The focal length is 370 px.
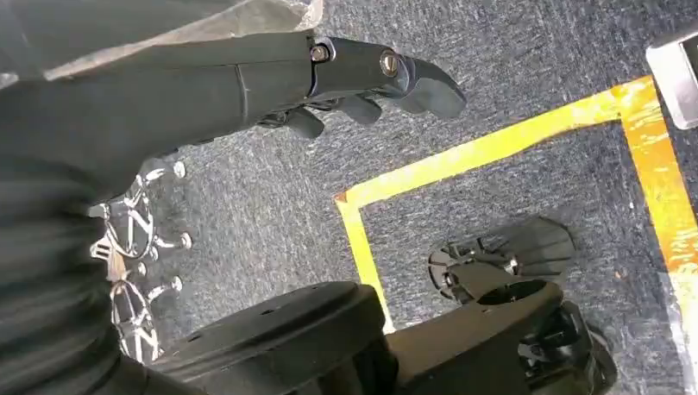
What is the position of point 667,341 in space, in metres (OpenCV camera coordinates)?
(0.422, 0.190, 0.470)

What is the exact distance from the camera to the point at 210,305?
0.996m

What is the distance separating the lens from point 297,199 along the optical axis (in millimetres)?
806

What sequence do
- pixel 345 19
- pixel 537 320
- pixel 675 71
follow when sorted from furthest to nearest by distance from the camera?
pixel 345 19, pixel 675 71, pixel 537 320

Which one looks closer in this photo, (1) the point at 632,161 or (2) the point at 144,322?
(1) the point at 632,161

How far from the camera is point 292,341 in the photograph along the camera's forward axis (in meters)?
0.131

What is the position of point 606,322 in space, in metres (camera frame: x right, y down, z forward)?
(0.364, 0.178, 0.506)

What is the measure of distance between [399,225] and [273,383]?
56.1 cm

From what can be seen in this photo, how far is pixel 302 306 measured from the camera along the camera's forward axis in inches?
6.05

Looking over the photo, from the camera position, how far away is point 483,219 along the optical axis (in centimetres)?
59.0

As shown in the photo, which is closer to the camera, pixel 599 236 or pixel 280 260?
pixel 599 236

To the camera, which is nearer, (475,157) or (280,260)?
(475,157)

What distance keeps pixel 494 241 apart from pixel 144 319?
1100 millimetres

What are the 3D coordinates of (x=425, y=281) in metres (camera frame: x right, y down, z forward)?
(0.137, 0.150, 0.652)

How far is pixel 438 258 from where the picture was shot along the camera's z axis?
632 mm

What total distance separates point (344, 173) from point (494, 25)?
362 millimetres

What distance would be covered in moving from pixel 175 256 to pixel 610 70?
108.4 cm

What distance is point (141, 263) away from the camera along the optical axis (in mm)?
1155

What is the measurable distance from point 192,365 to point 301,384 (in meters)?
0.040

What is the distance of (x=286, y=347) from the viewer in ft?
0.425

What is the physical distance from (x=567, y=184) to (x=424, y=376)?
18.63 inches

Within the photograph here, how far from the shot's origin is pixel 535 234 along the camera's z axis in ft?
1.786

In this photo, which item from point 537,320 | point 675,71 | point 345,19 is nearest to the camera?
point 537,320
